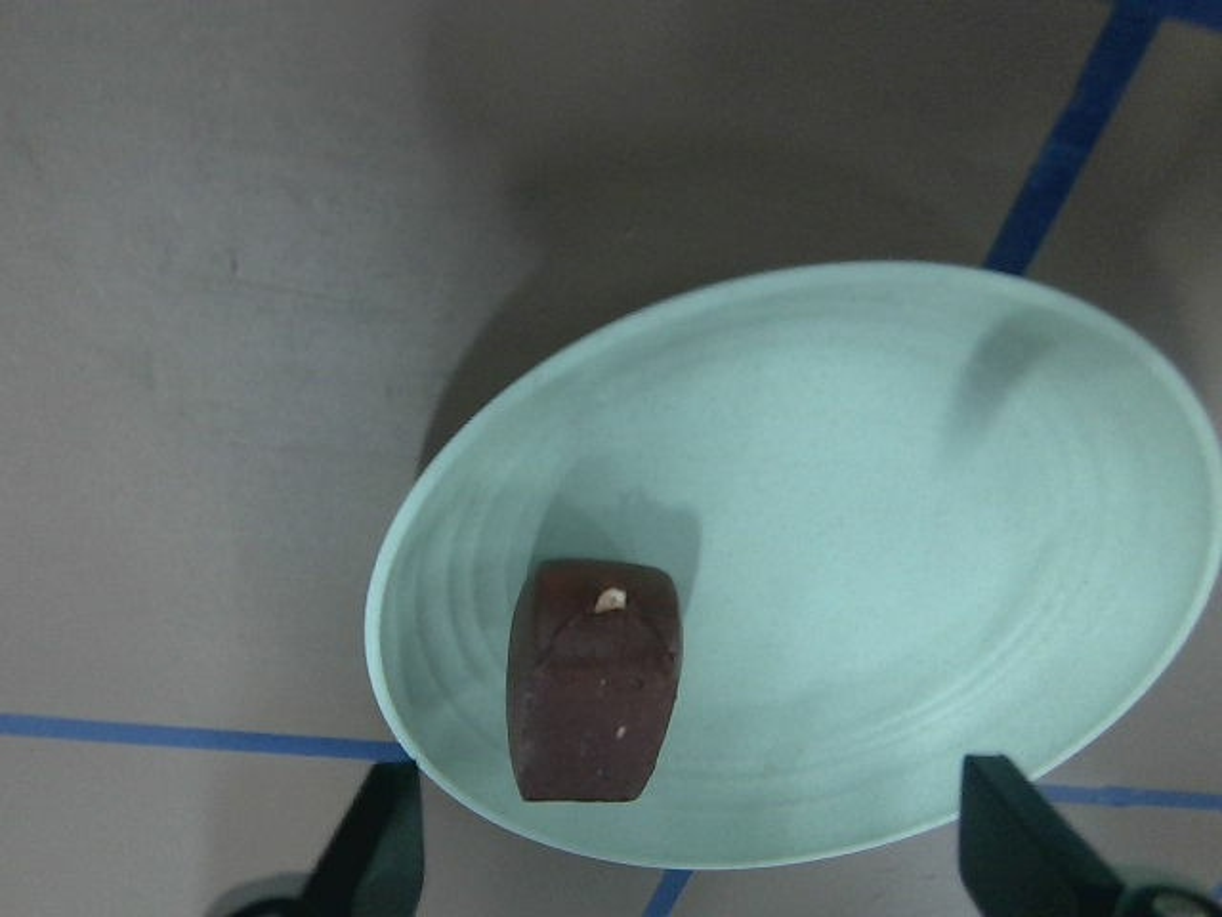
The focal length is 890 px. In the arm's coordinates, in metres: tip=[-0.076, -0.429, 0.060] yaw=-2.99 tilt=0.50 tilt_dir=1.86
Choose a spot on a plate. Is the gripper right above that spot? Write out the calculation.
Plate: at (923, 488)
Going straight down, the gripper lands at: (666, 664)
Gap right in the picture ~ 0.067 m
Gap up in the picture ~ 0.012 m
Picture right, in the arm's axes = (cos(yaw), sin(yaw)) = (cos(-2.99), sin(-2.99)) = (-0.989, -0.151)
Picture up, in the arm's axes = (-sin(yaw), cos(yaw)) = (0.151, -0.989)
Move = gap right * picture right + gap up * picture up = 0.067 * (-0.989, -0.151) + 0.012 * (0.151, -0.989) = (-0.064, -0.022) m
Target = tip + move = (-0.076, -0.429) + (-0.064, -0.022) = (-0.140, -0.451) m
Distance to move = sqrt((-0.064)**2 + (-0.022)**2) = 0.068 m
Lined up (within 0.02 m)? 0.068 >= 0.02, so no
